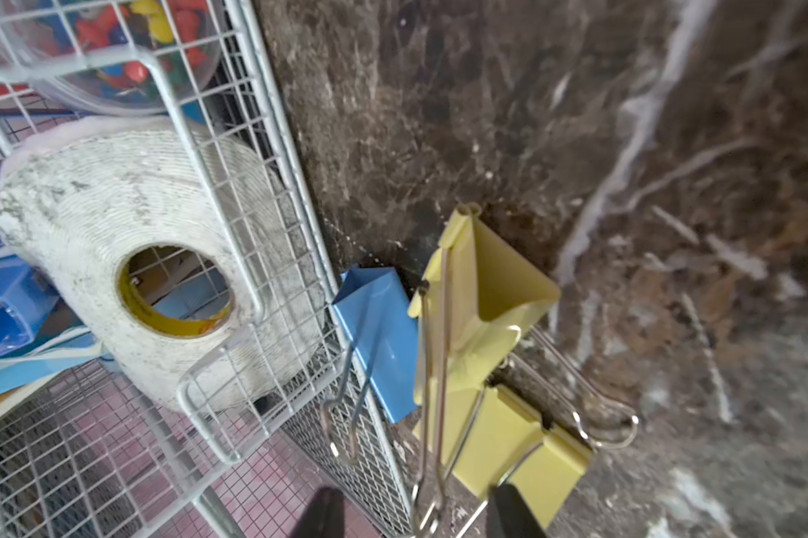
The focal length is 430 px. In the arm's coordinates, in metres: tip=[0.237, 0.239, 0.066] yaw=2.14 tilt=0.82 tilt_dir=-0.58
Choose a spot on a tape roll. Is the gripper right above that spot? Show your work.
Tape roll: at (97, 186)
Where the gripper would land: (549, 352)
Offset right in the picture ≈ -0.135 m
Offset up in the picture ≈ 0.021 m
Picture right, in the arm's axes = (cos(yaw), sin(yaw)) = (cos(2.14), sin(2.14)) = (-0.539, 0.842)
Picture up, in the arm's axes = (-sin(yaw), cos(yaw)) = (-0.842, -0.539)
Move = offset right · picture right + offset up · picture up = -0.135 · (-0.539, 0.842) + 0.021 · (-0.842, -0.539) = (0.055, -0.125) m
Target = tip + move = (0.237, 0.239) + (0.055, -0.125) = (0.292, 0.114) m
Length of the move = √(0.055² + (-0.125)²) = 0.137 m
Lined up (within 0.02 m)? 0.137 ≥ 0.02, so no
